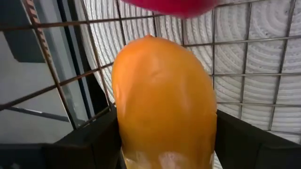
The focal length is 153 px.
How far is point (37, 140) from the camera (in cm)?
197.3
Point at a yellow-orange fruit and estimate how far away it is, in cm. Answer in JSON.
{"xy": [164, 103], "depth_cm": 7.3}
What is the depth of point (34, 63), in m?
1.42
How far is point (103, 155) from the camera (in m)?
0.07
